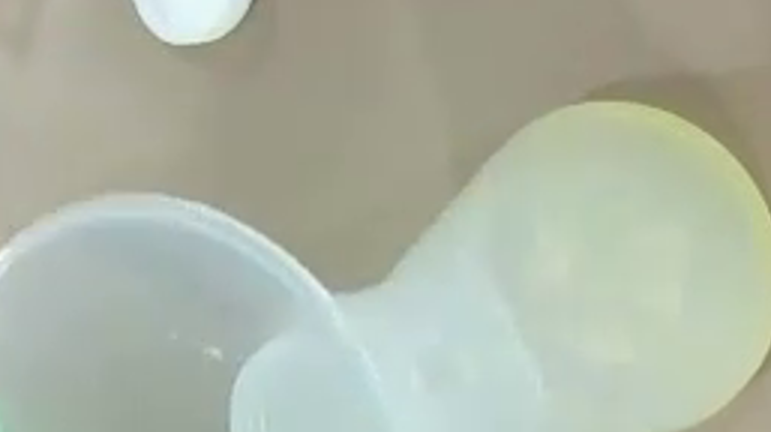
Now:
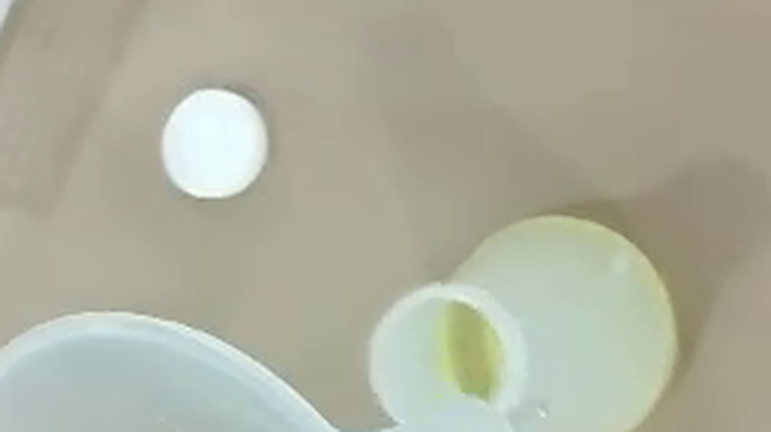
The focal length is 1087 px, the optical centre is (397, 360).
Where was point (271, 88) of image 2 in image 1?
out of view
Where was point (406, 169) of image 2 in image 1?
[430, 15]
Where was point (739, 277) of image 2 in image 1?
out of view
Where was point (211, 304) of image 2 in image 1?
[202, 176]
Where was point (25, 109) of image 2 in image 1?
out of view
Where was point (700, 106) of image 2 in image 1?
out of view
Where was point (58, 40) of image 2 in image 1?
out of view
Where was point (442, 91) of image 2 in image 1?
out of view
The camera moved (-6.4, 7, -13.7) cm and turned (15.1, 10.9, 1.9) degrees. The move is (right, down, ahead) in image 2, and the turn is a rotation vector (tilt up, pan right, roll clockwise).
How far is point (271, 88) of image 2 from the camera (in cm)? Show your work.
In image 1: out of view, so can't triangulate
Depth: about 52.0 cm
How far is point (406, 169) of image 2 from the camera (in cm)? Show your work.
In image 1: (430, 15)
Lens distortion: too large to triangulate
Depth: about 50.0 cm
